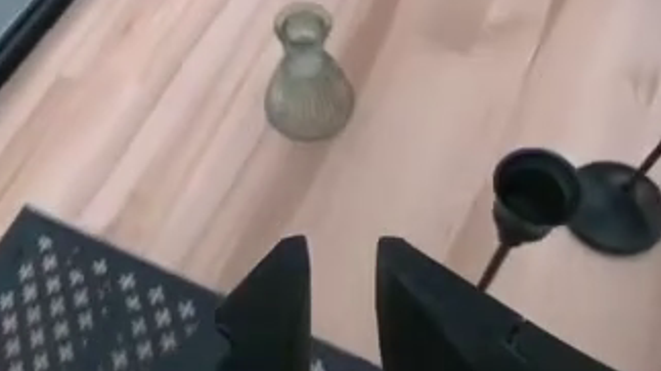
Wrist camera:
Distance of the black candle holder at (619, 222) from the gripper fingertips? Answer in a sentence.
I'd put it at 39.0 centimeters.

